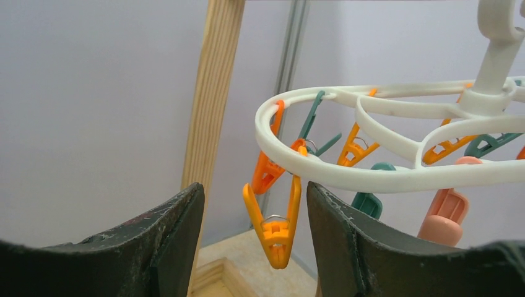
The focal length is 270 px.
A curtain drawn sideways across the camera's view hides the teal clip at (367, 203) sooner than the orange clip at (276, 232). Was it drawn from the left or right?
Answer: right
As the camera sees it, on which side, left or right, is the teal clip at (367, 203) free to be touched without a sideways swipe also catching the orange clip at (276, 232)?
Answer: right
